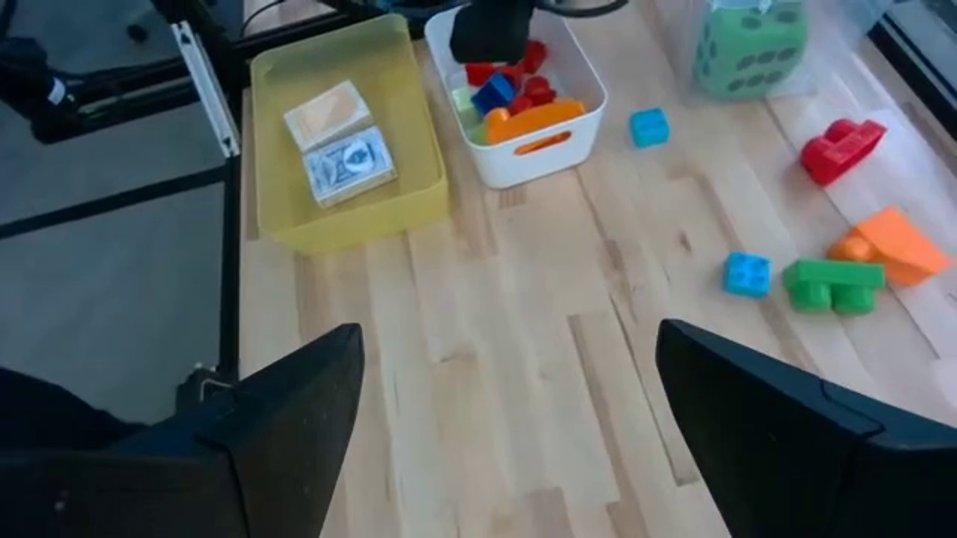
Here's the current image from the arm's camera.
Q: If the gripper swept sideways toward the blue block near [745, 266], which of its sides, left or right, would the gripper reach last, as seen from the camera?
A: right
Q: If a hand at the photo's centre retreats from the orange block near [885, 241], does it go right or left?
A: left
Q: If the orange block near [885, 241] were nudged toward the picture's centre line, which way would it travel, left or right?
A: left
